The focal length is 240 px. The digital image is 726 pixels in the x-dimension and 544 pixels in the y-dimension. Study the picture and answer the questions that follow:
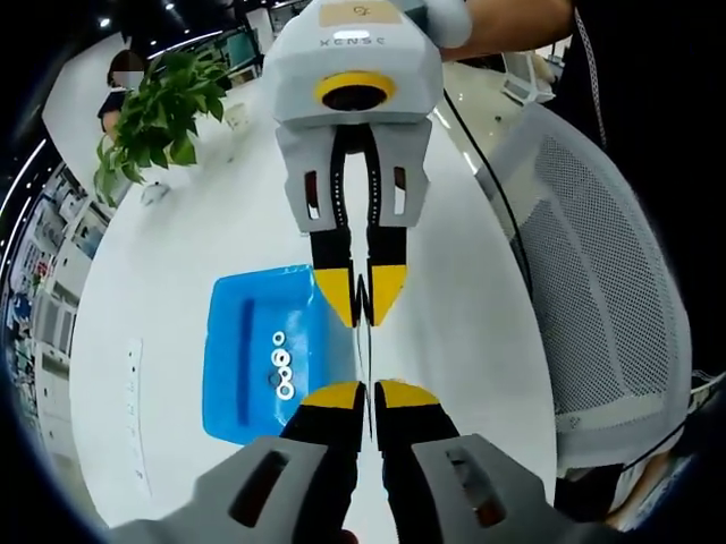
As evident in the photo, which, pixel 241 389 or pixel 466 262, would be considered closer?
pixel 241 389

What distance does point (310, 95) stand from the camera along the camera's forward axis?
0.219 feet

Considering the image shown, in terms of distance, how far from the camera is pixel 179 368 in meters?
0.23

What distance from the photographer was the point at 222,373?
0.658 ft

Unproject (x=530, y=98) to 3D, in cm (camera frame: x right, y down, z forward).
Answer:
(126.1, -136.3, 115.6)

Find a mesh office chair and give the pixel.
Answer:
[601,307]

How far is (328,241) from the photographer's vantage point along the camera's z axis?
0.14m

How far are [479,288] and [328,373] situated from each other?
0.18 metres

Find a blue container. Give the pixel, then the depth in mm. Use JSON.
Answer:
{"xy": [239, 353], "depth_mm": 232}

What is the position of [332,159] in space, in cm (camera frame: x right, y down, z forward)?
(-1.9, -6.3, 12.0)

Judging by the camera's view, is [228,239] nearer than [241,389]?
No

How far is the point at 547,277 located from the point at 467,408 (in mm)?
206

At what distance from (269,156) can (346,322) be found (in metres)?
0.43

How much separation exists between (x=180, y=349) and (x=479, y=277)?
399 mm

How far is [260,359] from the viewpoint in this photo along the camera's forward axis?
0.23m

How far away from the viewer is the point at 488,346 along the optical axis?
216 mm

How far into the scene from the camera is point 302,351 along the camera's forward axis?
0.23 metres

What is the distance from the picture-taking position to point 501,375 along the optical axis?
19.9cm
